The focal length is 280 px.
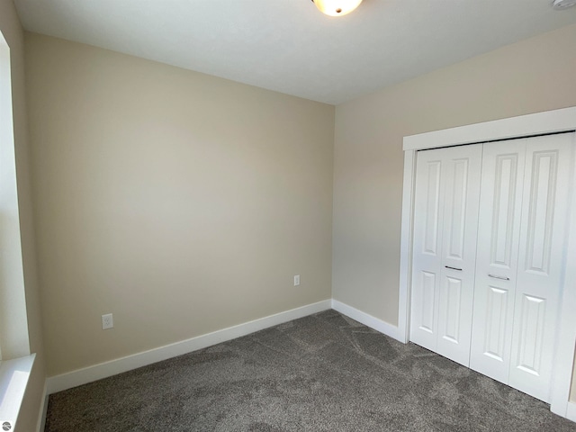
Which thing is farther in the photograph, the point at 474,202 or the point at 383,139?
the point at 383,139

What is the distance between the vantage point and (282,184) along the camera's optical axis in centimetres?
313

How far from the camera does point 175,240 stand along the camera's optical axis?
8.22ft

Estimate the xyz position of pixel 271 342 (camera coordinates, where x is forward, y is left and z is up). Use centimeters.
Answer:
(281, 17, -128)

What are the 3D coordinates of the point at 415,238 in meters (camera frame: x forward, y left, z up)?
(2.75, -1.26, -0.22)

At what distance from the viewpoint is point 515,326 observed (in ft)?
7.04

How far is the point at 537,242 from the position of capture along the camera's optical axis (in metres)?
2.02

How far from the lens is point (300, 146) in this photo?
128 inches

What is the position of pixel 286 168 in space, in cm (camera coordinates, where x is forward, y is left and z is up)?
(315, 2, 54)

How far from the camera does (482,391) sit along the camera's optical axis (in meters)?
2.12

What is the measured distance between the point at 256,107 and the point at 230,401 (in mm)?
2622

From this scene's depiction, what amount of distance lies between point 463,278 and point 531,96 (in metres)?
1.48

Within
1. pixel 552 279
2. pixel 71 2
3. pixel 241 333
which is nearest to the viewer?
pixel 71 2

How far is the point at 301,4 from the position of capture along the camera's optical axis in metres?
1.59

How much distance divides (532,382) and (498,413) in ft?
1.38

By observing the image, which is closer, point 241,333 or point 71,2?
point 71,2

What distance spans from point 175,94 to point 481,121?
256 cm

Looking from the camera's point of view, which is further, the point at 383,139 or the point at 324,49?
the point at 383,139

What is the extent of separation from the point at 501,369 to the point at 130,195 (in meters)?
3.31

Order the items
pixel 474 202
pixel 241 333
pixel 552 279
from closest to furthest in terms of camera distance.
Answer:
1. pixel 552 279
2. pixel 474 202
3. pixel 241 333

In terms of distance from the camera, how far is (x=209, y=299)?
2730 mm

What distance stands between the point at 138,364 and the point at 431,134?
3.29 metres

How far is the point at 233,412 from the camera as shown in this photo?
6.25ft
